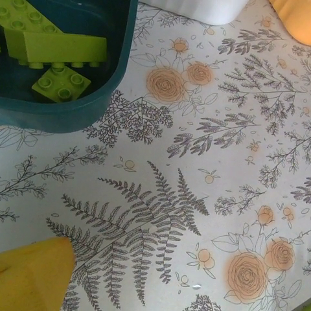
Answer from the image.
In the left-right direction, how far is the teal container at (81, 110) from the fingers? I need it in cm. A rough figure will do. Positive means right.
-7
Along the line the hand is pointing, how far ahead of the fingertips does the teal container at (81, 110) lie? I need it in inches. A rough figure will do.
3
